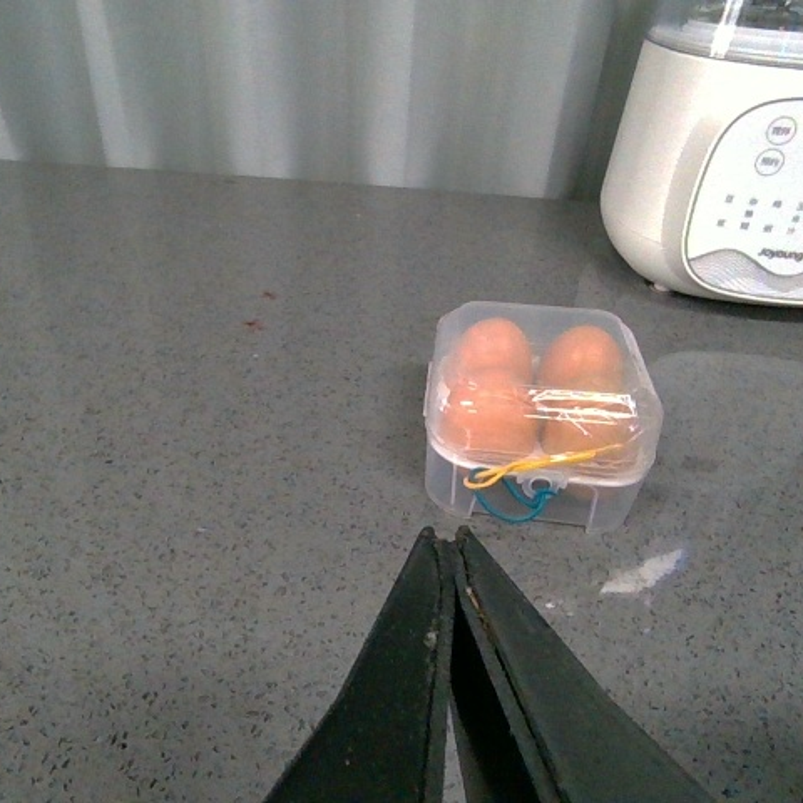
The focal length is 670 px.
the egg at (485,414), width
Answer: Around 40 mm, I'd say.
